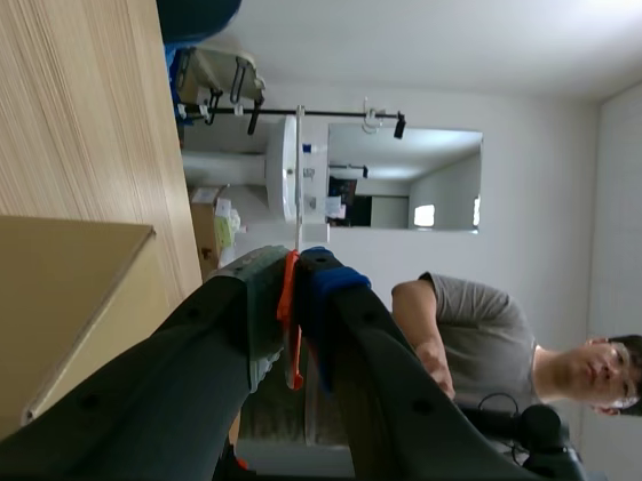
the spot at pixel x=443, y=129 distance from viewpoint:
2.48 m.
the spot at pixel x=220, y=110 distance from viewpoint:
1.82 m.
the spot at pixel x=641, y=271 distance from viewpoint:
2.08 m.
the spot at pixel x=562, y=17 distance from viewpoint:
1.64 m.
